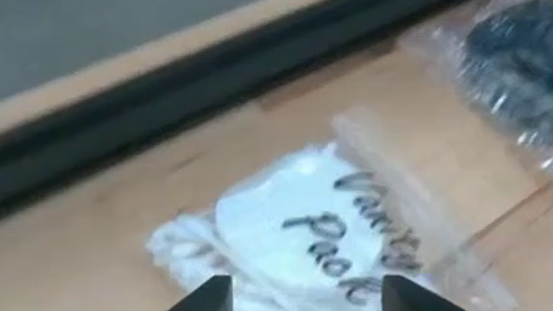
**Question:** Between the surface at (528, 278) and the surface at (495, 105), what's closest to the camera? Reply in plain English.
**Answer:** The surface at (528, 278) is the nearer one.

**Question:** Find the distance between the surface at (233, 199) and the camera. Report lengths in mm. Reply in plain English.
**Answer:** 169 millimeters, roughly.

**Question:** How far is the surface at (419, 150) from the surface at (506, 47) in mm? Reply in plain English.
**Answer:** Estimated: 72 millimeters.

**Question:** What's the range from the camera to the surface at (24, 194) in mm? Reply in plain English.
**Answer:** The surface at (24, 194) sits about 171 millimeters away.

**Question:** What's the camera depth reading for the surface at (419, 150) in mm? Reply in plain English.
**Answer:** The camera is 216 millimeters from the surface at (419, 150).

**Question:** Now determine: the surface at (506, 47) or the surface at (449, 282), which is farther from the camera? Reply in plain English.
**Answer:** The surface at (506, 47) is farther.

**Question:** What's the length of the vector from the surface at (495, 105) to the surface at (449, 282) in mm? Reply in plain English.
**Answer:** Around 89 millimeters.

